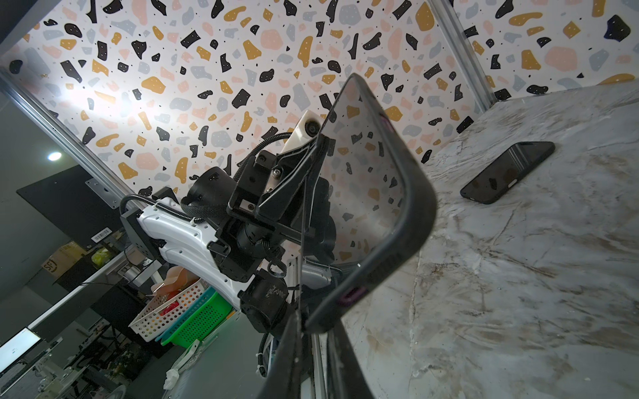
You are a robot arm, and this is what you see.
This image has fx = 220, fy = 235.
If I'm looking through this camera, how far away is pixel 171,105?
About 658 mm
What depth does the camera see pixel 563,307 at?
About 235 mm
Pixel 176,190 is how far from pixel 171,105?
About 237 mm
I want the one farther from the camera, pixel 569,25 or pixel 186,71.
Pixel 186,71
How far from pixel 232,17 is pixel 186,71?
About 193 mm
